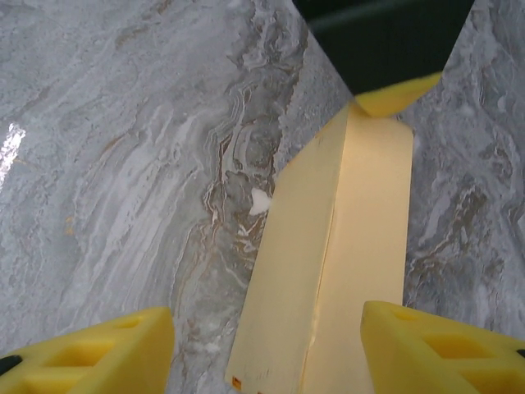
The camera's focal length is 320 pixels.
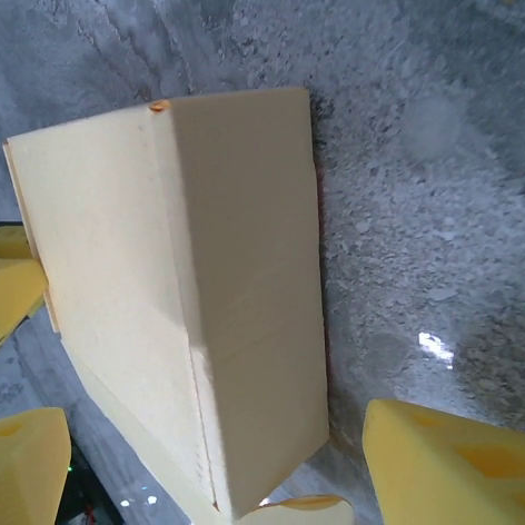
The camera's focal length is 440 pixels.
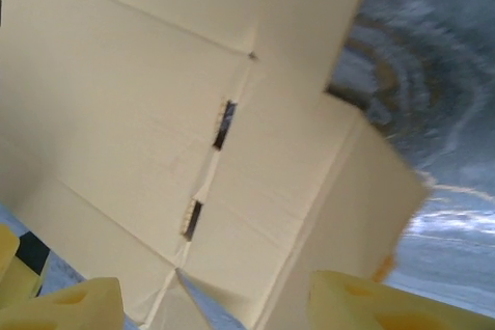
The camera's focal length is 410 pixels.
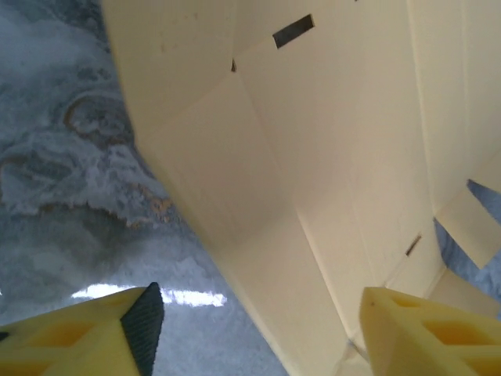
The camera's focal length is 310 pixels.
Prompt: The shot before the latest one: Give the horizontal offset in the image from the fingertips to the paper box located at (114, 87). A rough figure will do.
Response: left by 2in

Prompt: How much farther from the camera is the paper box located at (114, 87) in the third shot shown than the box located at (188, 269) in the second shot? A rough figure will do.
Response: 4in

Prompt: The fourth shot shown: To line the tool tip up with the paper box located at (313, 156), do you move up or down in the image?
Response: up

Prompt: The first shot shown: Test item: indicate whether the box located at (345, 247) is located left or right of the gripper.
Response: right

